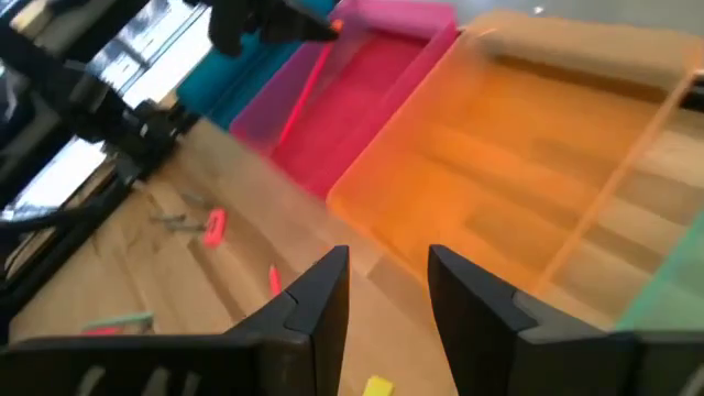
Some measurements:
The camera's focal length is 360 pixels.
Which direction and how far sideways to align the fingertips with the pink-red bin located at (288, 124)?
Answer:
Left 11.2 centimeters.
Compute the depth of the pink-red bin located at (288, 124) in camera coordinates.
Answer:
50.3 centimeters.
